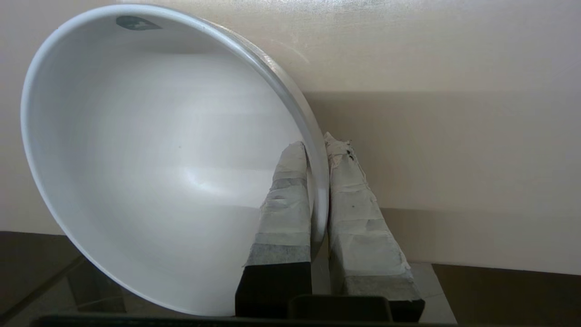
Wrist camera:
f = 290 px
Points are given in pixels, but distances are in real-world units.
Prompt: How much distance lies between the point at (62, 245) and the point at (16, 249), point to point? Answer in a sentence.
Response: A string stretched from the point at (62, 245) to the point at (16, 249) would measure 0.171 m.

Prompt: Taking depth into account, what's the distance between the point at (45, 268) and the point at (17, 242)? Reply in plain English.
Response: Straight-line distance, the point at (45, 268) to the point at (17, 242): 0.157 m.

Prompt: At what distance from the camera does the point at (45, 268) appear? Answer in a sentence.
Response: The range from the camera to the point at (45, 268) is 1.111 m.

Prompt: How far is the point at (35, 253) from me, looking through this camera? Answer in a sentence.
Response: The point at (35, 253) appears at a camera distance of 1.071 m.

Prompt: How far off is the point at (17, 242) from whoever took this picture? Tell me briefly.
Response: The scene depth at the point at (17, 242) is 1.014 m.

Prompt: Farther one, the point at (62, 245) or the point at (16, 249)? Answer in a sentence.
Response: Comparing the point at (16, 249) and the point at (62, 245), the more distant object is the point at (62, 245).

Prompt: How far is the point at (35, 253) from the point at (51, 245)? Answer in a sentence.
Response: The point at (35, 253) and the point at (51, 245) sit about 0.062 m from each other.

